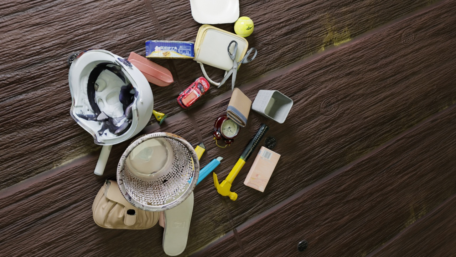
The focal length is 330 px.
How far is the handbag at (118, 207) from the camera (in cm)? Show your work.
Edges: (92, 213), (159, 213)
True size parallel to the image plane ≈ 20.9 cm
Size in the image = 159 - 92 = 67 px
Depth = focal length × true size / size in the image = 330 × 20.9 / 67 = 102.9 cm
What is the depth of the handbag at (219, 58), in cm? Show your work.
Edges: (230, 32), (212, 84)
True size parallel to the image plane ≈ 17.9 cm
Size in the image = √((230 - 212)² + (84 - 32)²) = 55 px
Depth = focal length × true size / size in the image = 330 × 17.9 / 55 = 107.4 cm
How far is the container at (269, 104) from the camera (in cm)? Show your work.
Edges: (256, 95), (289, 112)
True size parallel to the image plane ≈ 12.8 cm
Size in the image = √((289 - 256)² + (112 - 95)²) = 37 px
Depth = focal length × true size / size in the image = 330 × 12.8 / 37 = 114.2 cm
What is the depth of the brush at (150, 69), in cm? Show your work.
Edges: (127, 59), (173, 81)
True size parallel to the image plane ≈ 15.4 cm
Size in the image = √((173 - 127)² + (81 - 59)²) = 51 px
Depth = focal length × true size / size in the image = 330 × 15.4 / 51 = 99.6 cm
